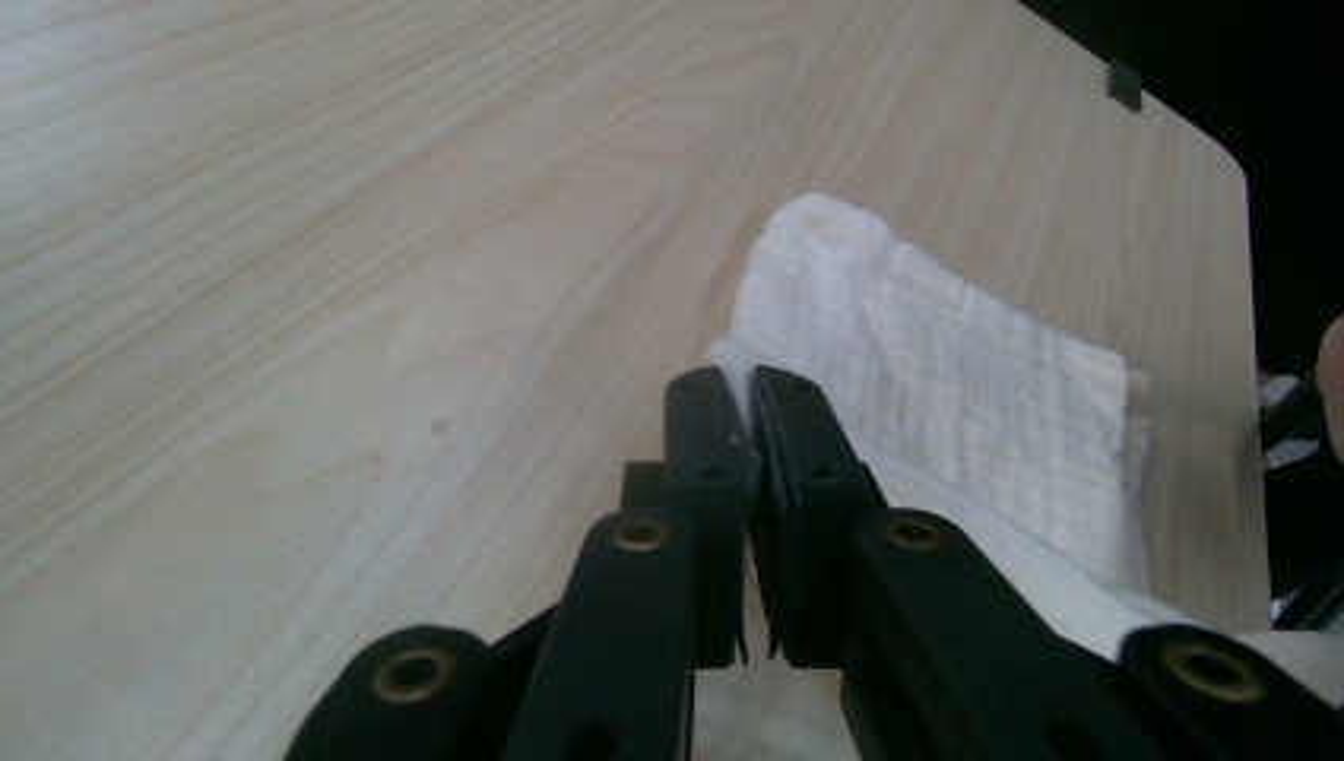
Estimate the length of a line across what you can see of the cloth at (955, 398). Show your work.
Physical span ≈ 15.0 cm
Endpoints: (754, 251), (1141, 533)
Apparent span = √((1141 − 754)² + (533 − 251)²) = 479 px
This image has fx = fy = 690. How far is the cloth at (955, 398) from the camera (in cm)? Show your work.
Distance = focal length × physical span / apparent span = 690 × 15.0 / 479 = 21.6 cm
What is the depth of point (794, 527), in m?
0.076
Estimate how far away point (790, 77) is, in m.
0.274
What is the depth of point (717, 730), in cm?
14.3
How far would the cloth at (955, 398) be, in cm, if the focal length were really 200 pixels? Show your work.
Distance = focal length × physical span / apparent span = 200 × 15.0 / 479 = 6.3 cm
